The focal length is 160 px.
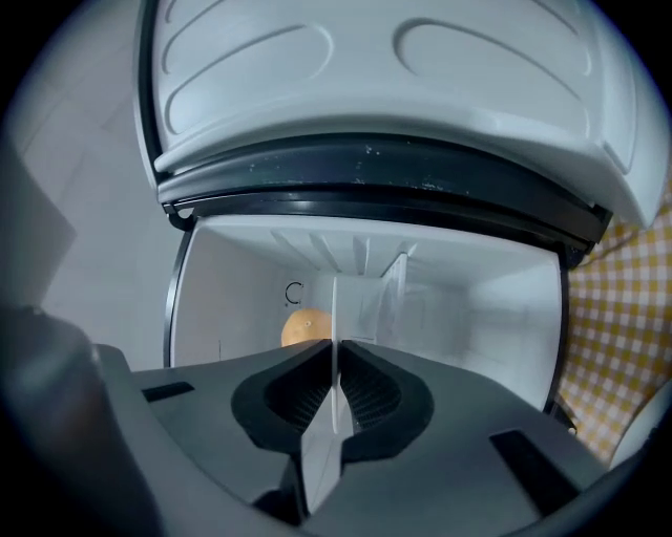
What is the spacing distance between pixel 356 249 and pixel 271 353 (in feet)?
0.406

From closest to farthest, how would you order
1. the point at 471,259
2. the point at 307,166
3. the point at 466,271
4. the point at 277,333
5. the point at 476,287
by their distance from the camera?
the point at 307,166 → the point at 471,259 → the point at 466,271 → the point at 476,287 → the point at 277,333

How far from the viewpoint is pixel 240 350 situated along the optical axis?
8.99 inches

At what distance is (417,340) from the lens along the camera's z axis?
280 mm

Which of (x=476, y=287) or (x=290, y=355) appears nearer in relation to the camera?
(x=290, y=355)

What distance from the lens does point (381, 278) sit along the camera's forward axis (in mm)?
298

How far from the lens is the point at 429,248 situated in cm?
13.4

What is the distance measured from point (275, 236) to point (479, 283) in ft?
1.016

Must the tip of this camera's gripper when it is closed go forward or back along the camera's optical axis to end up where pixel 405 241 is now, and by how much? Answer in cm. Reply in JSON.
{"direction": "forward", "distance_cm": 2.4}

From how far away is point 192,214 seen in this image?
0.146 meters

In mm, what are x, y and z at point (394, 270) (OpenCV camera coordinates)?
(69, 6, 186)

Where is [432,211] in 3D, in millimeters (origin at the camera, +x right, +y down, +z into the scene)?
(64, -36, 95)

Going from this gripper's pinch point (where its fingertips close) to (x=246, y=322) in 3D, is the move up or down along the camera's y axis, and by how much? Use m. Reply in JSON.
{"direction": "down", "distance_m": 0.046}

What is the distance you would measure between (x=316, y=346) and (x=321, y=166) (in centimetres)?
10.6

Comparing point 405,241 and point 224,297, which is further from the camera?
point 224,297

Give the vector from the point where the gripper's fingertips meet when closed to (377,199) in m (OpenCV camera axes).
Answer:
(0.032, -0.093, -0.014)

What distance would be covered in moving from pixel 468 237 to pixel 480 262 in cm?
6.1

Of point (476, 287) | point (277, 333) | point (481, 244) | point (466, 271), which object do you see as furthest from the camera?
point (277, 333)

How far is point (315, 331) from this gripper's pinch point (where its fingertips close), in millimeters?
22

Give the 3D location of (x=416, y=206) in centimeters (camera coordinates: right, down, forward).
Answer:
(5.0, -3.7, 9.0)

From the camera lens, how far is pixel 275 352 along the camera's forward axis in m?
0.080

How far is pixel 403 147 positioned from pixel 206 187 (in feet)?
0.450

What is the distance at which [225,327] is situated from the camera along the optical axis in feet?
0.655

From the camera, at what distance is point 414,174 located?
0.069 metres

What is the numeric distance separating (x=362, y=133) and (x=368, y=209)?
0.053 meters

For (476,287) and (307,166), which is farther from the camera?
(476,287)

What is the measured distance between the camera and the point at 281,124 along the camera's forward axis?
0.065 metres
